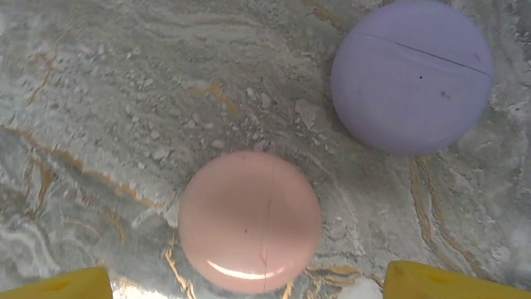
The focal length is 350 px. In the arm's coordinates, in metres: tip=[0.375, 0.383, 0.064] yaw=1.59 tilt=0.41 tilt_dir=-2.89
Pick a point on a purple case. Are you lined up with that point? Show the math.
Purple case: pixel (412, 78)
Going straight down, the gripper lands at: (254, 251)
Offset right in the picture ≈ 0.050 m
Offset up in the picture ≈ 0.055 m
Picture right, in the arm's axes = (cos(yaw), sin(yaw)) = (cos(1.59), sin(1.59)) = (-0.019, 1.000)
Picture up, in the arm's axes = (-sin(yaw), cos(yaw)) = (-1.000, -0.019)
Move = offset right × picture right + offset up × picture up = 0.050 × (-0.019, 1.000) + 0.055 × (-1.000, -0.019) = (-0.056, 0.049) m
New position = tip + move = (0.375, 0.383) + (-0.056, 0.049) = (0.319, 0.432) m
Distance to move = √((-0.056)² + 0.049²) = 0.074 m
Lined up (within 0.02 m)? 0.074 ≥ 0.02, so no
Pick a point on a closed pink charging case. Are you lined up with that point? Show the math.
Closed pink charging case: pixel (250, 221)
Going straight down, the gripper lands at: (254, 251)
Offset right in the picture ≈ -0.001 m
Offset up in the picture ≈ 0.010 m
Picture right, in the arm's axes = (cos(yaw), sin(yaw)) = (cos(1.59), sin(1.59)) = (-0.019, 1.000)
Picture up, in the arm's axes = (-sin(yaw), cos(yaw)) = (-1.000, -0.019)
Move = offset right × picture right + offset up × picture up = -0.001 × (-0.019, 1.000) + 0.010 × (-1.000, -0.019) = (-0.010, -0.001) m
New position = tip + move = (0.375, 0.383) + (-0.010, -0.001) = (0.365, 0.382) m
Distance to move = √((-0.010)² + (-0.001)²) = 0.010 m
Lined up (within 0.02 m)? 0.010 < 0.02, so yes
